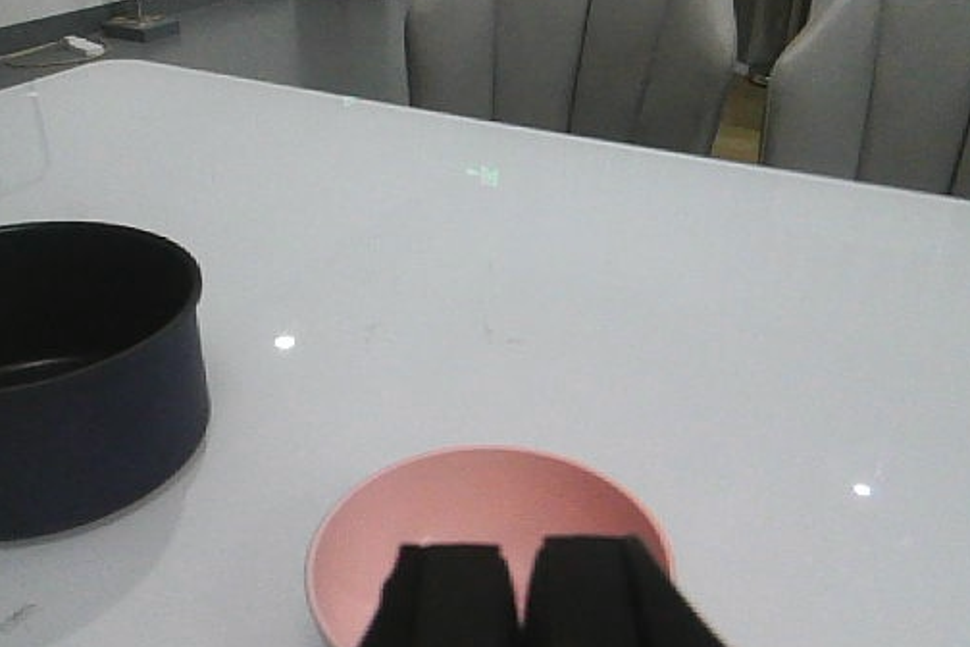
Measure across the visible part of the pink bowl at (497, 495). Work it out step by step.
Actual span ≈ 13.2 cm
Edge pixels: (306, 577), (624, 492)
Span in the image = √((624 − 306)² + (577 − 492)²) = 329 px
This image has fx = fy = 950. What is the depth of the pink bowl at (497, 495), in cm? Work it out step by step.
Depth = focal length × actual span ÷ span in the image = 950 × 13.2 ÷ 329 = 38.1 cm
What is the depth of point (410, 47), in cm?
137.1
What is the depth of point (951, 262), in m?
0.710
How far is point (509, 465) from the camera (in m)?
0.405
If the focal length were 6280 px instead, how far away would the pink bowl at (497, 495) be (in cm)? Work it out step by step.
Depth = focal length × actual span ÷ span in the image = 6280 × 13.2 ÷ 329 = 252.0 cm
